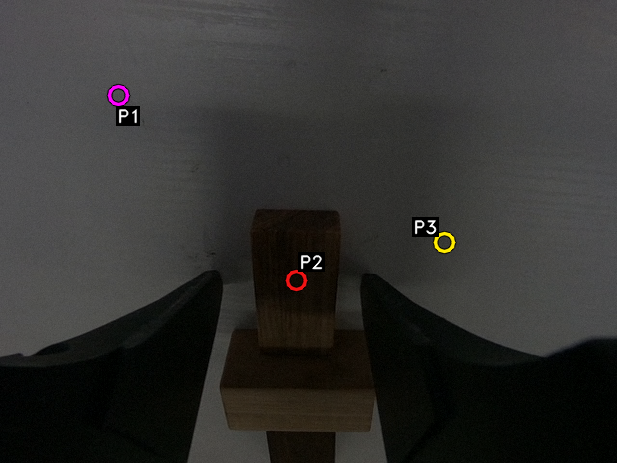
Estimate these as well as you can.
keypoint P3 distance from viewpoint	14 cm.
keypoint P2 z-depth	13 cm.
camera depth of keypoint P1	11 cm.
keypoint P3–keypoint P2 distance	6 cm.
